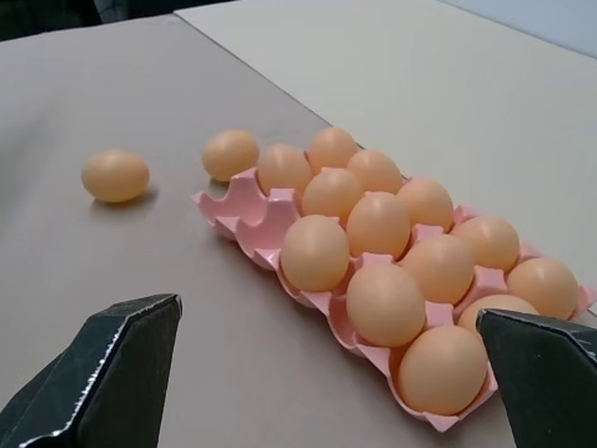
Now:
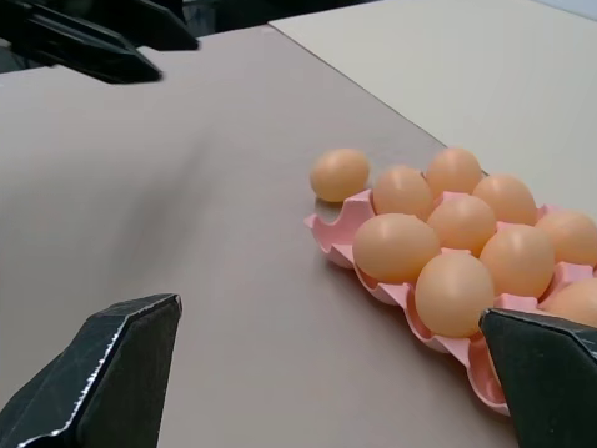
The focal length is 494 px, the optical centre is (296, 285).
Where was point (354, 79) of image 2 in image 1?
[253, 66]
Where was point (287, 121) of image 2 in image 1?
[186, 106]
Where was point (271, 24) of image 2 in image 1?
[176, 13]
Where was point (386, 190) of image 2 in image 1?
[269, 166]
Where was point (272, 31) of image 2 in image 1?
[177, 20]
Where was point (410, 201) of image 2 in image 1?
[289, 175]
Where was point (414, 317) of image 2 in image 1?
[287, 279]
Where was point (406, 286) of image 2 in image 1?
[280, 251]
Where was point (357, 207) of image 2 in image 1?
[243, 184]
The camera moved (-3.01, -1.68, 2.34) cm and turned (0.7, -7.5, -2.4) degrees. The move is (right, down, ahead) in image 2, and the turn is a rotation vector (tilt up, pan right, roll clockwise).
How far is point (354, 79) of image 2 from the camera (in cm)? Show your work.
In image 1: (253, 66)
Lens distortion: small
Without the rotation = (253, 66) rotated by (-0.7, 7.5, 2.4) degrees = (327, 73)
Shift in x = 327 - 354 = -27 px
Pixels from centre = 327 - 296 = 31 px
Depth = (focal length * move right - pixels from centre * move ahead) / shift = (494 * (-3.01) - 31 * 2.34) / (-27) = (-1486.94 - 72.54) / (-27) = -1559.48 / (-27) = 57.8 cm
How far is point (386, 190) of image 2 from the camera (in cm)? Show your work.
In image 1: (269, 166)
Lens distortion: small
Without the rotation = (269, 166) rotated by (-0.7, 7.5, 2.4) degrees = (339, 172)
Shift in x = 339 - 386 = -47 px
Pixels from centre = 339 - 296 = 43 px
Depth = (focal length * move right - pixels from centre * move ahead) / shift = (494 * (-3.01) - 43 * 2.34) / (-47) = (-1486.94 - 100.62) / (-47) = -1587.56 / (-47) = 33.8 cm
